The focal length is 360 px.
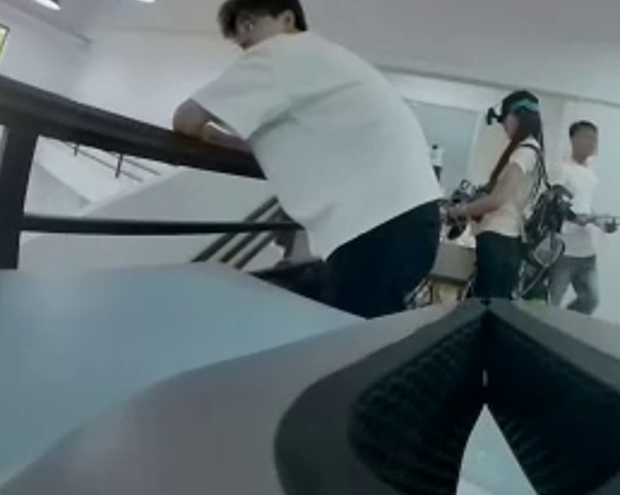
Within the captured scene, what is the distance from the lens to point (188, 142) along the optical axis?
94.4cm

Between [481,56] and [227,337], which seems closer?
[227,337]

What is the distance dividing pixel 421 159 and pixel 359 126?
18.2 centimetres

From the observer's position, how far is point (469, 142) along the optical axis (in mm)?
3396

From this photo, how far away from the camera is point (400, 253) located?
828 mm

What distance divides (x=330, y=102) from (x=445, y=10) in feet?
9.48

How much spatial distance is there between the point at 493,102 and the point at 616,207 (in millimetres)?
1592

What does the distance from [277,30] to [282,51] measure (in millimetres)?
189

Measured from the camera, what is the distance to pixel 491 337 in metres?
0.10

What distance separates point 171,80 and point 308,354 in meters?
5.35

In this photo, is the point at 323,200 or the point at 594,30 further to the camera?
the point at 594,30

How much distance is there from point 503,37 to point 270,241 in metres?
2.96

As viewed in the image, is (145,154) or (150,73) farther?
(150,73)

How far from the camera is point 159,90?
15.783ft

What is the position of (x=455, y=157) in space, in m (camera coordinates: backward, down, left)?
(-3.504, -0.893, -1.458)

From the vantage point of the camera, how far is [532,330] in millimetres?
87

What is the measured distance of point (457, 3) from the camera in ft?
8.88

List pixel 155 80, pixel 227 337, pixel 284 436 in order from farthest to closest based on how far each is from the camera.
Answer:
1. pixel 155 80
2. pixel 227 337
3. pixel 284 436

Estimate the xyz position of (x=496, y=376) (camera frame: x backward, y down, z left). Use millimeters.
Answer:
(-102, 42, -51)

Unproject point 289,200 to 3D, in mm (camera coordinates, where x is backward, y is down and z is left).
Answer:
(-975, -116, 53)

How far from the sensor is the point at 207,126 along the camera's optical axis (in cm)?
93.3

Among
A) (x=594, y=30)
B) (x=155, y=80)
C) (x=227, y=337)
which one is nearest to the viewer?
(x=227, y=337)

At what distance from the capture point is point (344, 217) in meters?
0.87
